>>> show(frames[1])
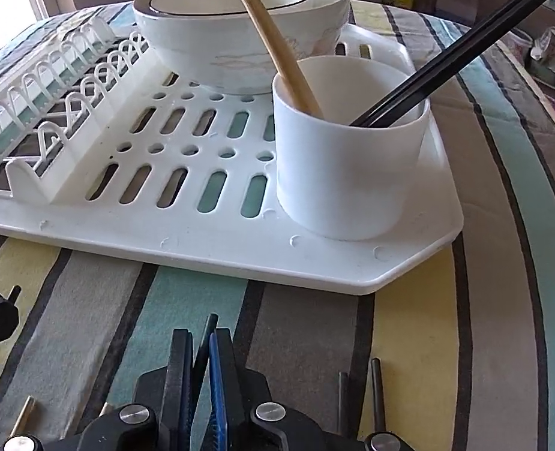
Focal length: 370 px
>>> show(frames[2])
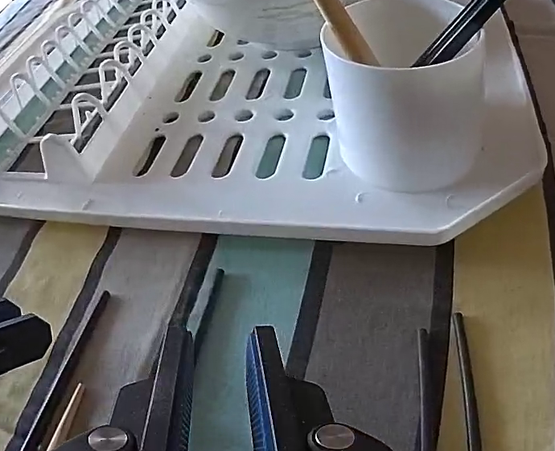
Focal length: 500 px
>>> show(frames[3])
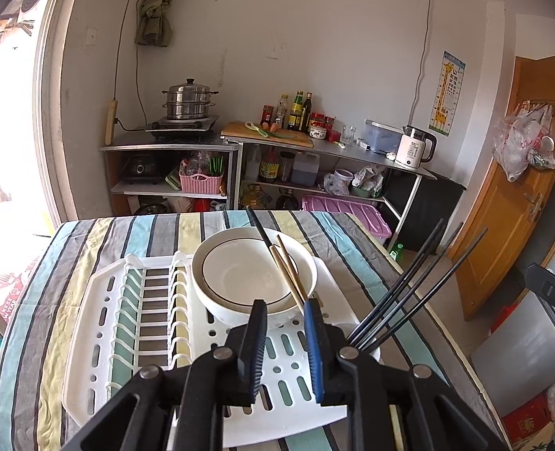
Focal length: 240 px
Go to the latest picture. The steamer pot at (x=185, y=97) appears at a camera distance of 103.8 centimeters.
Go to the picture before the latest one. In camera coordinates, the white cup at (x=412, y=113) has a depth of 17.4 centimeters.
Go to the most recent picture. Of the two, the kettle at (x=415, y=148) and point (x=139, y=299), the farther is the kettle at (x=415, y=148).
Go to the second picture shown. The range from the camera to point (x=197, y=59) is 31.7 centimeters.
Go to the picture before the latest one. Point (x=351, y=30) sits 19.2 centimeters from the camera.
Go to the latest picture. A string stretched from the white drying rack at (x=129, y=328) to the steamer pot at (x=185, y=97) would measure 113.8 centimeters.
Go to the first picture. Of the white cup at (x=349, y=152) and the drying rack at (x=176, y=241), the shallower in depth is the white cup.
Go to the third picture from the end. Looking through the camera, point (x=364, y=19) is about 38.0 centimeters away.
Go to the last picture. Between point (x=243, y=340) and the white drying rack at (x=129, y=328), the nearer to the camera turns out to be point (x=243, y=340).
